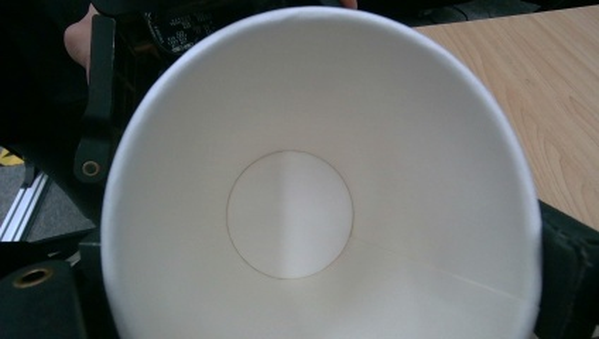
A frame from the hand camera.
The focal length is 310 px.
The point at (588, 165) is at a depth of 26 cm.
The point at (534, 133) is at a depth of 29 cm.
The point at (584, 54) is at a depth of 35 cm.
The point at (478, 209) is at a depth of 7 cm.
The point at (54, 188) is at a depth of 106 cm.
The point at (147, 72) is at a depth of 12 cm.
